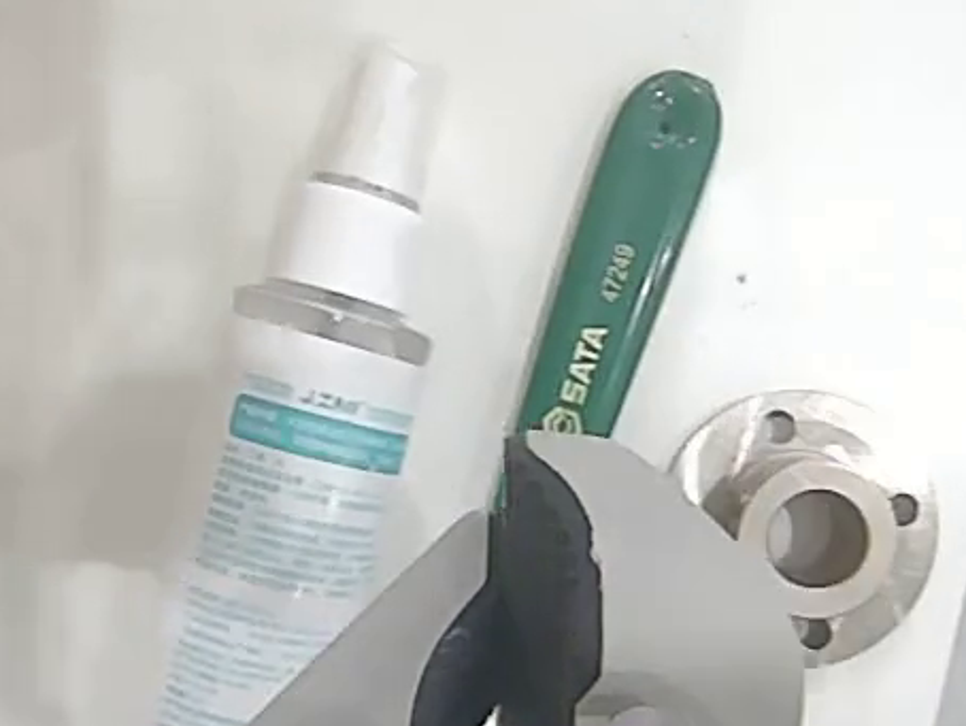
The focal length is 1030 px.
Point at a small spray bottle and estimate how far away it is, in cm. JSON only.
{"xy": [284, 561], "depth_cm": 17.9}
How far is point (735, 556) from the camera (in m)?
0.10
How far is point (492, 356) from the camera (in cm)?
21.1
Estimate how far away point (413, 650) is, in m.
0.10
